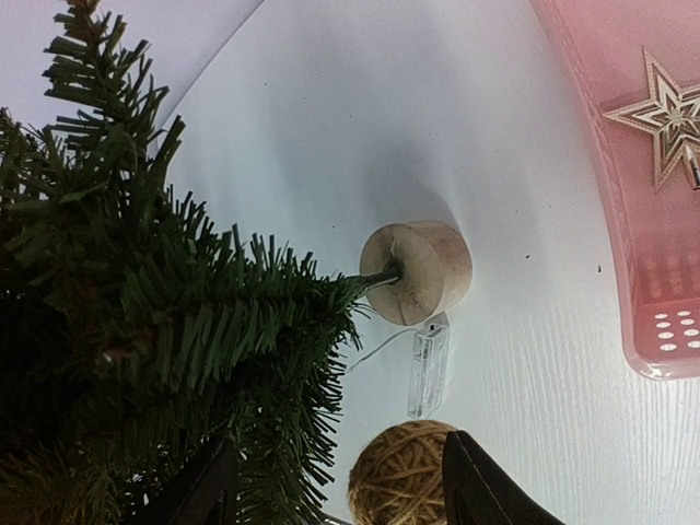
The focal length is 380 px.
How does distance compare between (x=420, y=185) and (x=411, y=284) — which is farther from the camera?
(x=420, y=185)

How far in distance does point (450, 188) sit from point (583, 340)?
0.497 ft

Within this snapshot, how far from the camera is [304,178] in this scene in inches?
15.33

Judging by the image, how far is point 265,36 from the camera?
0.403m

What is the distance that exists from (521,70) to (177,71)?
537 mm

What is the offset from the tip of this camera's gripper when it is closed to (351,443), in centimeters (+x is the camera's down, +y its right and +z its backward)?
(15.7, 1.1, -30.9)

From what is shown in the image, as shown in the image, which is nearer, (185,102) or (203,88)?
(203,88)

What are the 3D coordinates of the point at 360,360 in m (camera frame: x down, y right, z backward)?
(0.099, 0.018, -0.372)

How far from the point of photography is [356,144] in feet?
1.104

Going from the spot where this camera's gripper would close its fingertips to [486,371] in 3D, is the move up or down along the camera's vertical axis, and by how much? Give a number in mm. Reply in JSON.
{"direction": "down", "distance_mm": 35}

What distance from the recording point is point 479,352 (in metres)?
0.282

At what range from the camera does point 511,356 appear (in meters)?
0.263

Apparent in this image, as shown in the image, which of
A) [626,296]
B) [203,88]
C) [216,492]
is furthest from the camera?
[203,88]

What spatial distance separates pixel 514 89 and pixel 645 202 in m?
0.120

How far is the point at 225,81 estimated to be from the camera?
0.474 meters

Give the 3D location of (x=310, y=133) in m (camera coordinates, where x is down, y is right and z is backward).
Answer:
(-0.134, -0.033, -0.374)

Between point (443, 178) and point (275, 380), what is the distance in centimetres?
20.9

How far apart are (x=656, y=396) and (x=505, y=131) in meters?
0.218

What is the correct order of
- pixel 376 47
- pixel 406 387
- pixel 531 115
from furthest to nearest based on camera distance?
pixel 406 387, pixel 376 47, pixel 531 115

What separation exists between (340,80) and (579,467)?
1.322 feet

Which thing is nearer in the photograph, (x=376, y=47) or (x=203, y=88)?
(x=376, y=47)

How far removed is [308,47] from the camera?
1.172 feet

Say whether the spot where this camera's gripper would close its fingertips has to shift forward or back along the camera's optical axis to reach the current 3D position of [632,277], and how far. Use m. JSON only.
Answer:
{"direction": "forward", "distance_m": 0.074}

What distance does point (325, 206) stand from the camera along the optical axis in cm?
37.5

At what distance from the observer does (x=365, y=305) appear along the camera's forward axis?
357 millimetres

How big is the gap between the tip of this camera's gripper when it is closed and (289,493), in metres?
0.079

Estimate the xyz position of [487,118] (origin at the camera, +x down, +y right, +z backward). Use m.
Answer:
(-0.106, 0.106, -0.248)
